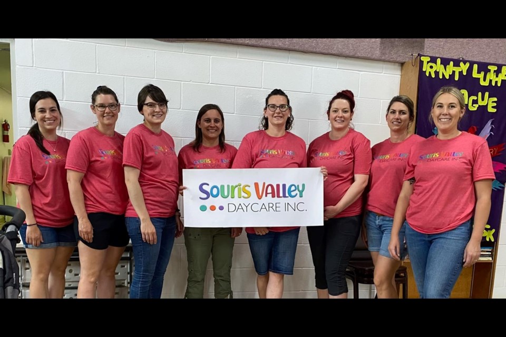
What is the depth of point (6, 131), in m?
4.473
